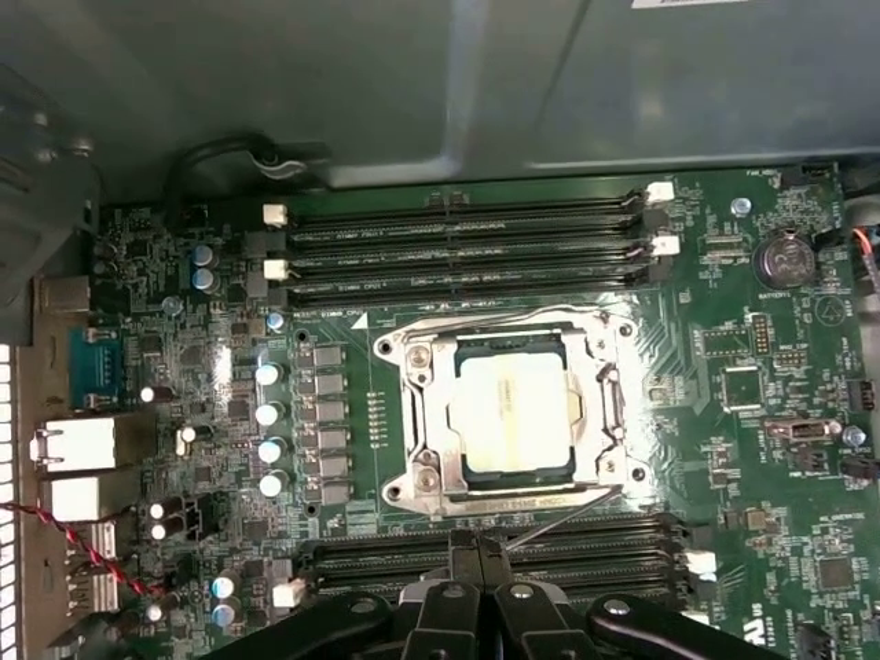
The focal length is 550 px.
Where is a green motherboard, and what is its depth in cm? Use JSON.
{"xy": [282, 329], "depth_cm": 21.0}
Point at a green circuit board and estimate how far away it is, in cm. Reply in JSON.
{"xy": [732, 354], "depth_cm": 21.4}
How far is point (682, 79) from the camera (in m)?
0.152
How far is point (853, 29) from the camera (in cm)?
13.4
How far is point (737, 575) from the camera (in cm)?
20.8
